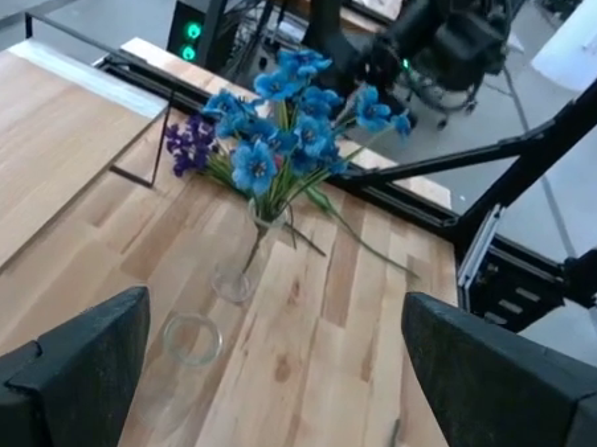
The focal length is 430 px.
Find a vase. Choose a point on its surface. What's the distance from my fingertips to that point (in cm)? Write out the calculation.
Where the fingertips would meet: pixel (283, 312), depth ≈ 11.0 cm
Vase: pixel (238, 269), depth ≈ 59.8 cm
Ahead = object depth − fingertip depth = 59.8 − 11.0 = 48.8 cm
Right of the fingertips ≈ -1.6 cm
Down from the fingertips ≈ 2.5 cm
Straight-line distance = √(ahead² + right² + down²) = √(48.8² + (-1.6)² + 2.5²) = 48.9 cm
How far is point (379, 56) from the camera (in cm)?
54.6
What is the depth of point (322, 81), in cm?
64.7
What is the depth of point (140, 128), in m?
0.489
